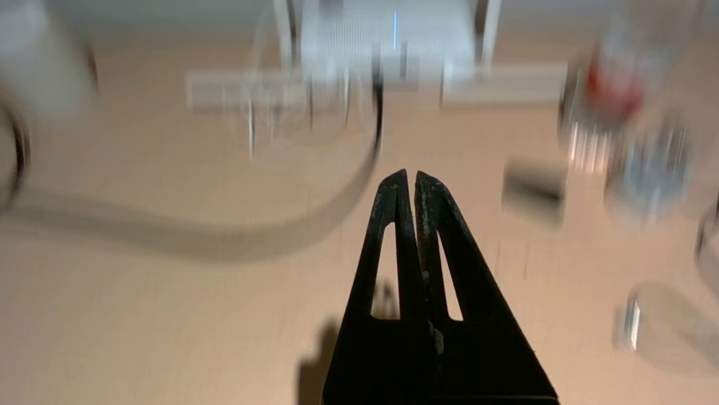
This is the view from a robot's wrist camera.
### I'd like the distance from the camera to the spot at pixel (64,145).
51.1 centimetres

### How far does the camera sit from the spot at pixel (717,259)?
41.2 centimetres

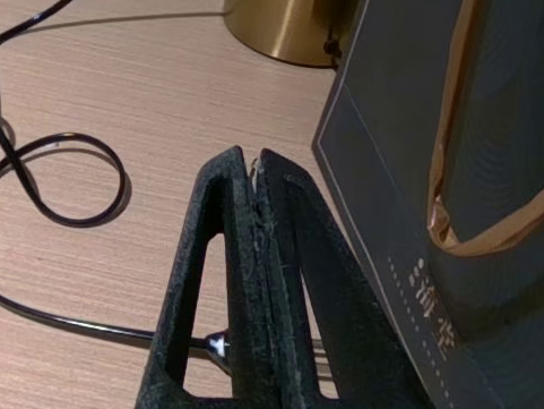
### I'd like the distance from the camera to the spot at pixel (88,117).
43.3 centimetres

### How far does the camera sit from the spot at pixel (503,375)?
28.1 centimetres

